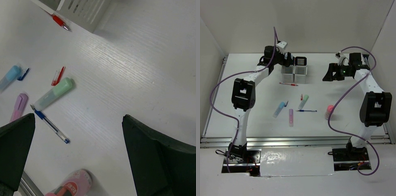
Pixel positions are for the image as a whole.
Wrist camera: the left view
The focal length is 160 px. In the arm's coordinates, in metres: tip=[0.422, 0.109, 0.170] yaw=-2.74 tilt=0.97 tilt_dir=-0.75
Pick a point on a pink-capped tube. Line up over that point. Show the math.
Pink-capped tube: at (73, 186)
Going straight down, the gripper lands at: (125, 106)
Error right in the image ≈ -0.074 m
Error up in the image ≈ -0.138 m
Image right, in the arm's axes = (cos(yaw), sin(yaw)) = (cos(-2.74), sin(-2.74)) = (-0.920, -0.391)
Image up, in the arm's axes = (-sin(yaw), cos(yaw)) = (0.391, -0.920)
Move = error right * image right + error up * image up = -0.074 * (-0.920, -0.391) + (-0.138) * (0.391, -0.920) = (0.014, 0.156) m
Target = tip + move = (0.422, 0.109) + (0.014, 0.156) = (0.436, 0.265) m
Length of the move = sqrt(0.014^2 + 0.156^2) = 0.157 m
Lined up before the move (within 0.02 m)? 0.157 >= 0.02, so no
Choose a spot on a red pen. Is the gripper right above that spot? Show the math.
Red pen: at (59, 21)
Going straight down, the gripper lands at: (125, 106)
Error right in the image ≈ -0.137 m
Error up in the image ≈ 0.172 m
Image right, in the arm's axes = (cos(yaw), sin(yaw)) = (cos(-2.74), sin(-2.74)) = (-0.920, -0.391)
Image up, in the arm's axes = (-sin(yaw), cos(yaw)) = (0.391, -0.920)
Move = error right * image right + error up * image up = -0.137 * (-0.920, -0.391) + 0.172 * (0.391, -0.920) = (0.193, -0.105) m
Target = tip + move = (0.422, 0.109) + (0.193, -0.105) = (0.615, 0.004) m
Length of the move = sqrt(0.193^2 + (-0.105)^2) = 0.220 m
Lined up (within 0.02 m)? 0.220 >= 0.02, so no
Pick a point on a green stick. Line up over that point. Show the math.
Green stick: at (54, 93)
Going straight down, the gripper lands at: (125, 106)
Error right in the image ≈ -0.146 m
Error up in the image ≈ 0.021 m
Image right, in the arm's axes = (cos(yaw), sin(yaw)) = (cos(-2.74), sin(-2.74)) = (-0.920, -0.391)
Image up, in the arm's axes = (-sin(yaw), cos(yaw)) = (0.391, -0.920)
Move = error right * image right + error up * image up = -0.146 * (-0.920, -0.391) + 0.021 * (0.391, -0.920) = (0.143, 0.038) m
Target = tip + move = (0.422, 0.109) + (0.143, 0.038) = (0.565, 0.147) m
Length of the move = sqrt(0.143^2 + 0.038^2) = 0.148 m
Lined up before the move (within 0.02 m)? 0.148 >= 0.02, so no
